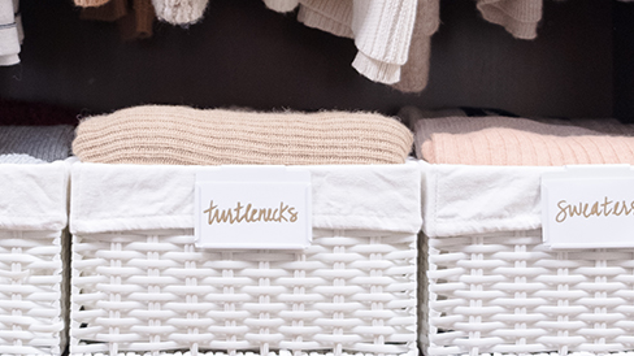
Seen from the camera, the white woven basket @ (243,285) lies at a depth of 115.9 centimeters.
